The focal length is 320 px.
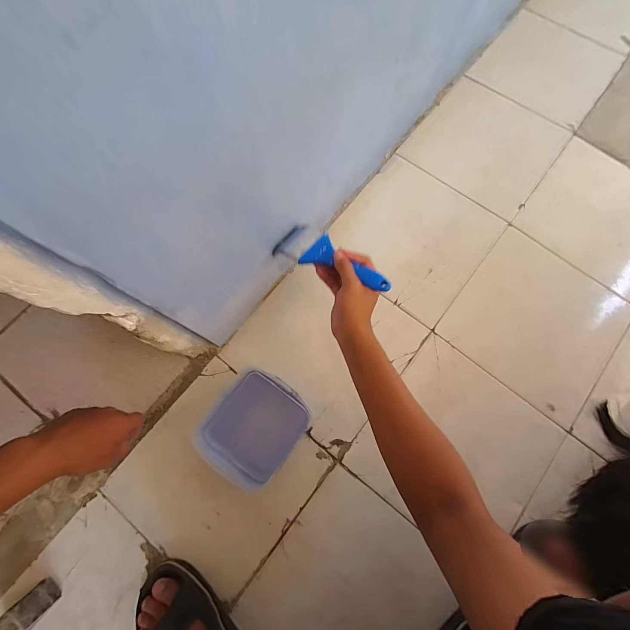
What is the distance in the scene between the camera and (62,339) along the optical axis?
2.030ft

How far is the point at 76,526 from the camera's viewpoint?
1.784 ft

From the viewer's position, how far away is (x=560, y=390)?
1.962 feet

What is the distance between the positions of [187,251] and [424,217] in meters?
0.537

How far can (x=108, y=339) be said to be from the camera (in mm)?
611

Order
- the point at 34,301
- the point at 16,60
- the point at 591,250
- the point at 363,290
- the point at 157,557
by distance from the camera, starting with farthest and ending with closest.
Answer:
the point at 591,250 → the point at 157,557 → the point at 363,290 → the point at 34,301 → the point at 16,60

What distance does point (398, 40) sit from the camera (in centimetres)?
45.6

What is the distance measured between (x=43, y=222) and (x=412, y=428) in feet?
1.398

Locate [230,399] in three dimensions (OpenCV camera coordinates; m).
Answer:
(-0.152, 0.150, 0.568)

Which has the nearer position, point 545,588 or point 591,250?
point 545,588

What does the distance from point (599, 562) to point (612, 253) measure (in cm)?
58.5

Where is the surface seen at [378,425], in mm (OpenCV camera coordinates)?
(89, 154, 445)

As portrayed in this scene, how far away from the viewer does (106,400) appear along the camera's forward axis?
0.592 m

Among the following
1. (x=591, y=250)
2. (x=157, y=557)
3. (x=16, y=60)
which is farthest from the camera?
(x=591, y=250)

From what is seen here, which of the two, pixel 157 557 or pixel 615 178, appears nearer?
pixel 157 557

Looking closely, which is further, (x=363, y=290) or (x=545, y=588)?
(x=363, y=290)

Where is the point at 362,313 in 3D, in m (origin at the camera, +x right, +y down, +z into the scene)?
(0.069, -0.002, 0.458)

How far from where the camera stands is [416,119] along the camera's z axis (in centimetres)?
76.8

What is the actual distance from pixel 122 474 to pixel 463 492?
558mm

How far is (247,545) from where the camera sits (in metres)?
0.534

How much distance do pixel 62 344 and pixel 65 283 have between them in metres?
0.455

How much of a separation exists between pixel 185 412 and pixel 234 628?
1.111 feet

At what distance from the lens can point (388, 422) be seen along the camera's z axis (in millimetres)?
435
